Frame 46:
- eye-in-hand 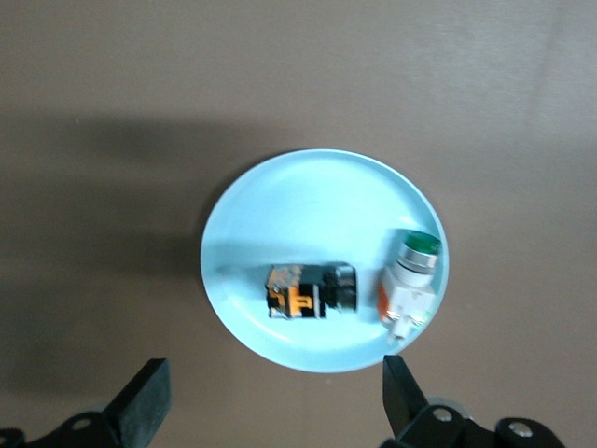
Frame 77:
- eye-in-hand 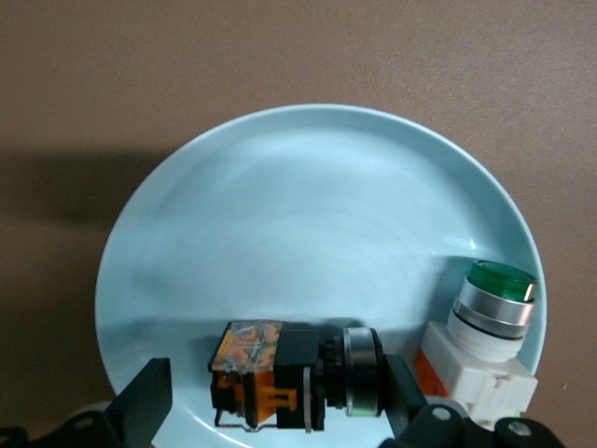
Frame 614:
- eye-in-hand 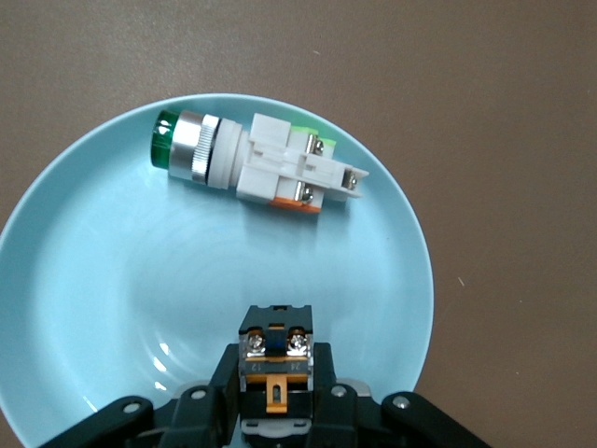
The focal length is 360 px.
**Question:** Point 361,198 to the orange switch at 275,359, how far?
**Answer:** 8.3 cm

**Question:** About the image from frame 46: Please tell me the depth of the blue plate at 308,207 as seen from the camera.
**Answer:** 26.9 cm

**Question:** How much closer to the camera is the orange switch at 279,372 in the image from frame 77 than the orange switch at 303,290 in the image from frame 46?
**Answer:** 12.4 cm

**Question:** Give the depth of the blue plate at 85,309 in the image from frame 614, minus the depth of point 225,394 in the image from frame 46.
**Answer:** -18.6 cm

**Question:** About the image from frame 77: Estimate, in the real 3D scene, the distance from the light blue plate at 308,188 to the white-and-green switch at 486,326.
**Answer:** 8.6 cm

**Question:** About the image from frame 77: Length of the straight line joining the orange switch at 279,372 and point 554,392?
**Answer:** 13.9 cm

